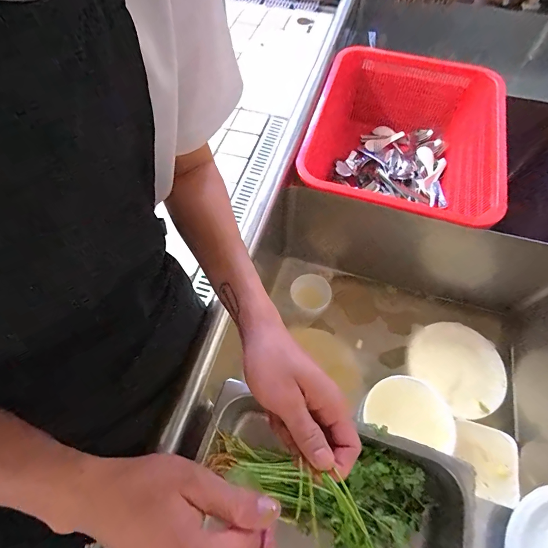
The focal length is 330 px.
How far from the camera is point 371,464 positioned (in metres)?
0.406

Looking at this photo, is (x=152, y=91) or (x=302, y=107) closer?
(x=152, y=91)

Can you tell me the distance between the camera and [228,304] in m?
0.343

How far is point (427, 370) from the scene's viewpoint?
2.618ft

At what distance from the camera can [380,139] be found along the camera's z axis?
95.0cm

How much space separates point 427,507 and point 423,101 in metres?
0.939

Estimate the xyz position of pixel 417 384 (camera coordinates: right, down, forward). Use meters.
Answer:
(0.315, 0.244, 0.729)

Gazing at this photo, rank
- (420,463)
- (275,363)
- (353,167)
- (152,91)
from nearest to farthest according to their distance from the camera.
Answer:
(152,91), (275,363), (420,463), (353,167)

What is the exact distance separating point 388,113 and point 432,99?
0.137 meters

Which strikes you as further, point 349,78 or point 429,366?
point 349,78

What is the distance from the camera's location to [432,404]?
0.710 m

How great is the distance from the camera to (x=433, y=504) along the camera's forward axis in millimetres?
415

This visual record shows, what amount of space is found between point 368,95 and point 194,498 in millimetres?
1053

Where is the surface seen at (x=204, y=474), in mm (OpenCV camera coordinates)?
(-52, 151, 249)

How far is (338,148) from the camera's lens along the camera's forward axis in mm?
941

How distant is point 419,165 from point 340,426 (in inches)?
32.38

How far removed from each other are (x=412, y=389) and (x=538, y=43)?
128.3cm

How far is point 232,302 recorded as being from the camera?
335 millimetres

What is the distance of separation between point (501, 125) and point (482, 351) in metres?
0.531

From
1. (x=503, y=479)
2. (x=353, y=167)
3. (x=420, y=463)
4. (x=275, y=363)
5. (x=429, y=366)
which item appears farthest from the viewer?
(x=353, y=167)

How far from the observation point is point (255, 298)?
0.318 meters

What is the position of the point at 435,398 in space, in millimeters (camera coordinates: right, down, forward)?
(345, 266, 706)

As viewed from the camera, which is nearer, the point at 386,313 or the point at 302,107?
the point at 302,107
